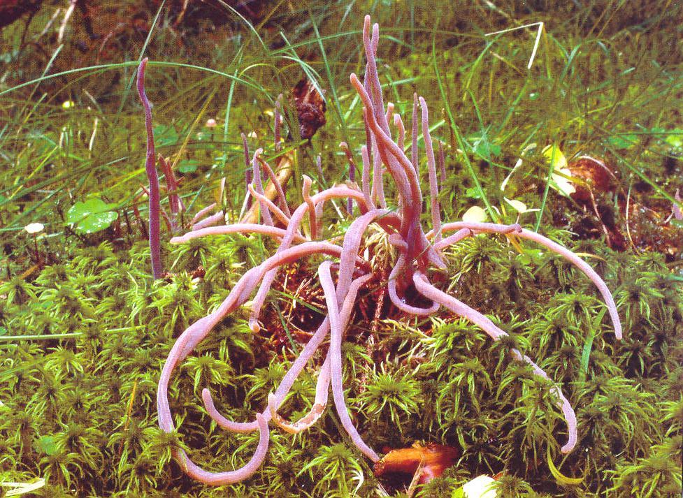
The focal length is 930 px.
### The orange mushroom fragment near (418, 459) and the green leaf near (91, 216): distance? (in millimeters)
Straight line: 151 mm.

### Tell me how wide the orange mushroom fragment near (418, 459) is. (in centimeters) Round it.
It measures about 1 cm.

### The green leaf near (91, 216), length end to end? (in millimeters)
It measures roughly 18 mm.

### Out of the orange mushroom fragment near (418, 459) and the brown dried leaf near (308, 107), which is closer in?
Going with the orange mushroom fragment.

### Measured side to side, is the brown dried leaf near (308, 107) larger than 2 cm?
No

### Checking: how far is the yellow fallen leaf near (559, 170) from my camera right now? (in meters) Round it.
Roughly 0.35 m from the viewpoint.

